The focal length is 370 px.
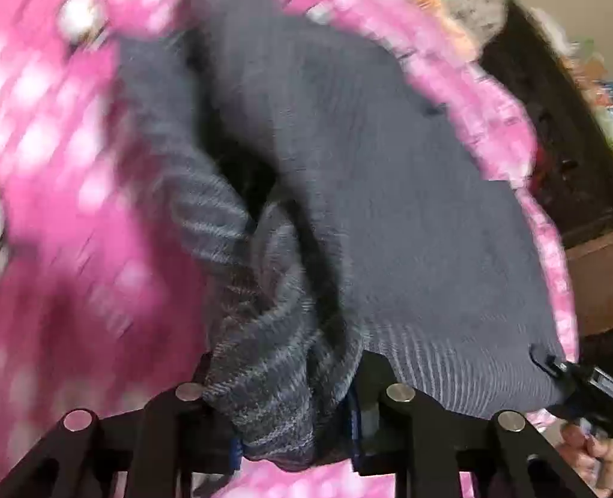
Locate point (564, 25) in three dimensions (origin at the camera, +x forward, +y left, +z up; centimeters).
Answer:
(113.4, -118.4, 98.9)

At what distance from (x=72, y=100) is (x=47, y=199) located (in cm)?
5.9

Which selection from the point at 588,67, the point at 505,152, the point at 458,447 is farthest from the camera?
the point at 588,67

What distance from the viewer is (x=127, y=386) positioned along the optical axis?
128mm

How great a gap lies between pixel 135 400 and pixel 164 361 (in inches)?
0.85

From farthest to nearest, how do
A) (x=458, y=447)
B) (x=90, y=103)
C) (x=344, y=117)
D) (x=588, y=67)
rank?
(x=588, y=67)
(x=344, y=117)
(x=90, y=103)
(x=458, y=447)

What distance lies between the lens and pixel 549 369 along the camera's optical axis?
0.904 feet

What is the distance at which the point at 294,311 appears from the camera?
0.273ft

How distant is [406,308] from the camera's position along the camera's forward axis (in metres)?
0.22

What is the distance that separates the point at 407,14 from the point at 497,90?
36.8 cm

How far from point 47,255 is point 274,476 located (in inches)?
5.68

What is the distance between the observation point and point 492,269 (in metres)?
0.31

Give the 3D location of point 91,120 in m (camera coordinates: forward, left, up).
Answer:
(0.155, 0.108, 0.064)

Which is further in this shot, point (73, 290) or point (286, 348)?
point (73, 290)

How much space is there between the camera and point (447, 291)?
0.817 ft

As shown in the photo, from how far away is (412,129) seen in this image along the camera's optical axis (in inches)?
11.62

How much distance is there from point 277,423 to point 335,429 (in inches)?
0.64

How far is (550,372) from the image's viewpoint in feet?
0.90

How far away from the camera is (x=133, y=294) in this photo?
5.66 inches

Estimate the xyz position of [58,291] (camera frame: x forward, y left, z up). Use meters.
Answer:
(0.123, 0.099, -0.018)

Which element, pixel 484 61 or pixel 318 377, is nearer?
pixel 318 377
